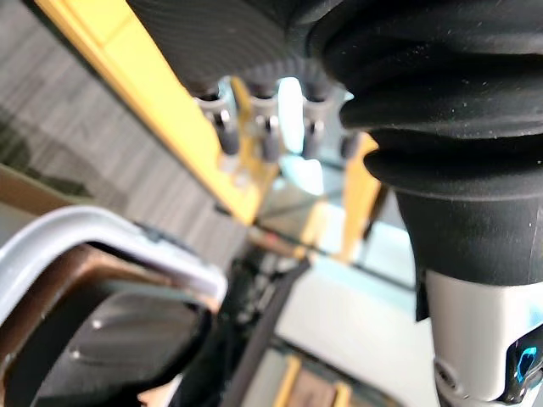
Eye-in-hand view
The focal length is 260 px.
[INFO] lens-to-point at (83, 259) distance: 22.3cm.
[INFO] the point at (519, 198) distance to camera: 6.3cm.
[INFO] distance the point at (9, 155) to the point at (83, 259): 50.3cm.
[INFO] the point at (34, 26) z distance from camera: 47.2cm.
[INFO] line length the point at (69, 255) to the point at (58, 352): 7.4cm.
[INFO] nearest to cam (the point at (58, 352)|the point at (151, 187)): The point at (58, 352).
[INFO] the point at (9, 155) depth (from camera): 51.7cm.
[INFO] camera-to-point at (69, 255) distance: 21.9cm.
